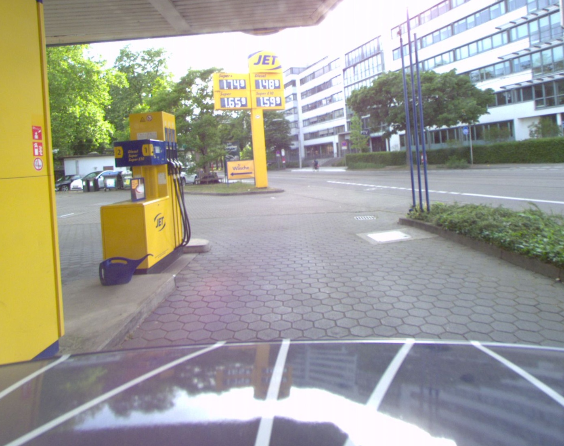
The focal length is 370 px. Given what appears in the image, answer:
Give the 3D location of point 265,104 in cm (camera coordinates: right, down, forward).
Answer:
(-90, -675, 2016)

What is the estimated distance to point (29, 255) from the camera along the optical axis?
2.65 meters

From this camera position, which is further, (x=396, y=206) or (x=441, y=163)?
(x=441, y=163)

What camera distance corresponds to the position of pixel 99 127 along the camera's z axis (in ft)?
116

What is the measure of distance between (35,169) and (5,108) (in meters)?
0.47

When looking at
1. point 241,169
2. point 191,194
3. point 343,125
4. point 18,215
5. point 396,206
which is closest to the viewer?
point 18,215

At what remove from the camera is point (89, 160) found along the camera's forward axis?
3597cm

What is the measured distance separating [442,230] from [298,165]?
2411 inches

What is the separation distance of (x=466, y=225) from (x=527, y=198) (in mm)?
7974

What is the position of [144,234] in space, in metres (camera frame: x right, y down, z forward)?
(-1.76, 0.12, 4.85)

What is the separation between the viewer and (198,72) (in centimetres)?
2518

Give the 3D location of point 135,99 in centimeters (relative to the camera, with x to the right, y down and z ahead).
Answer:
(-2290, -1919, 5521)

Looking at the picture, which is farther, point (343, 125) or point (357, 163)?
point (343, 125)

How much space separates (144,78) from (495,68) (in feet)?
156

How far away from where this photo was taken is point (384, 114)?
3375cm

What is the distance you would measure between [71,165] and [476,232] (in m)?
38.1

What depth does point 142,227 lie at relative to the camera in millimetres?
4749

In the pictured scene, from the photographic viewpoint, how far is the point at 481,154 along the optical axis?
102 ft

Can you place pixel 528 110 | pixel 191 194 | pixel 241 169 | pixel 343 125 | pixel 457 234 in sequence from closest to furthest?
pixel 457 234 → pixel 191 194 → pixel 241 169 → pixel 528 110 → pixel 343 125

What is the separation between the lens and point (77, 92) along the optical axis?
3383 centimetres

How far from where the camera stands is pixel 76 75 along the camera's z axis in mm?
35495

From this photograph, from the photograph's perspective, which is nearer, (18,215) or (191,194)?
(18,215)

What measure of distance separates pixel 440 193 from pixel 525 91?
28283 millimetres
